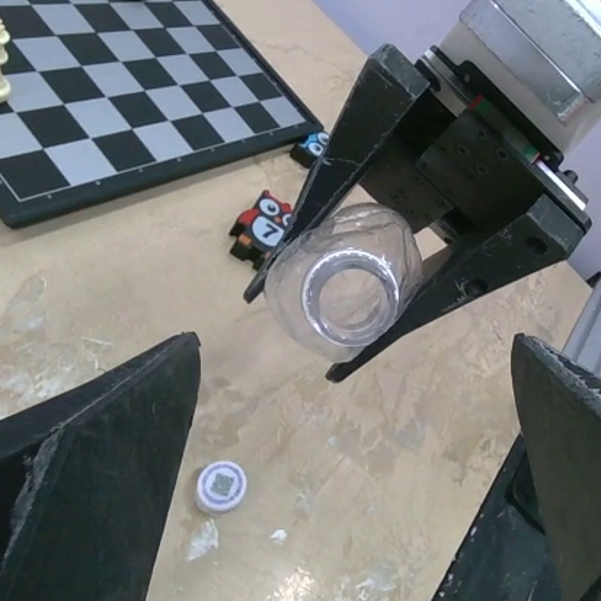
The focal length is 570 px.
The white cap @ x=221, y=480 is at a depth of thirty-five centimetres.
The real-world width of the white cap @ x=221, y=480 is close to three centimetres.
